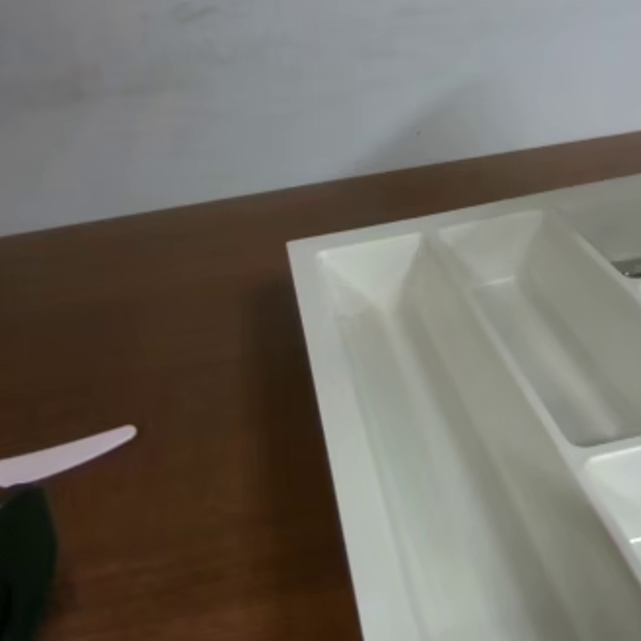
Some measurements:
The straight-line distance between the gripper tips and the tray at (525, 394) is 20 cm.
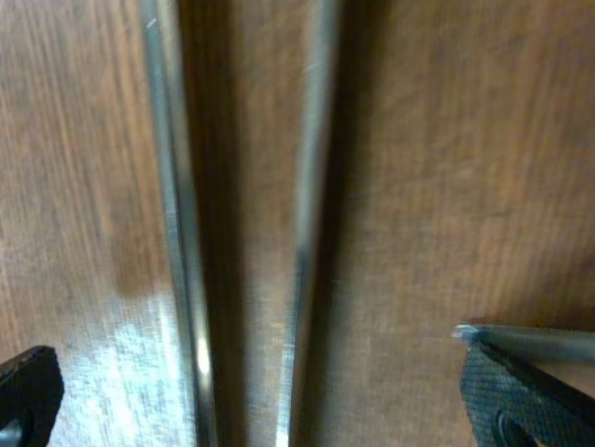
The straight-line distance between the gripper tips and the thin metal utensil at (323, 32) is 7 cm.
